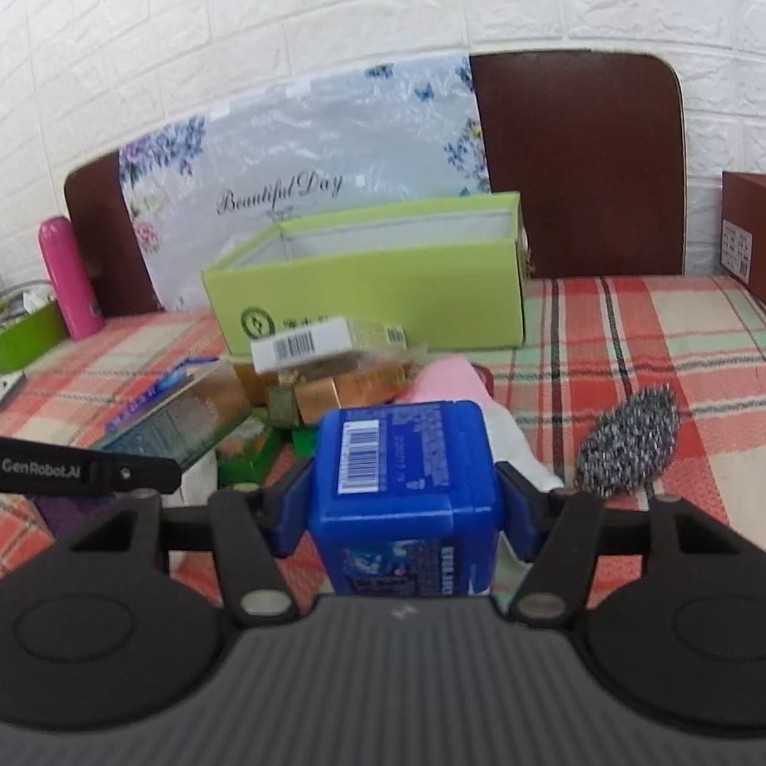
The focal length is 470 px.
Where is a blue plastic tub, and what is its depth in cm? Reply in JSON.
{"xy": [407, 513], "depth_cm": 10.7}
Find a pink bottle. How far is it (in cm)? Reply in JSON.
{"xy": [62, 259], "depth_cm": 56.8}
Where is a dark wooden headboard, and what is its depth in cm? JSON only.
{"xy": [582, 130], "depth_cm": 40.7}
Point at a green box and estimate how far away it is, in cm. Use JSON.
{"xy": [438, 267], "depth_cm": 34.0}
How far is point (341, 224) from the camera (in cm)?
50.8
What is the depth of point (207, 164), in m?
0.51
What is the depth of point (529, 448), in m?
0.27
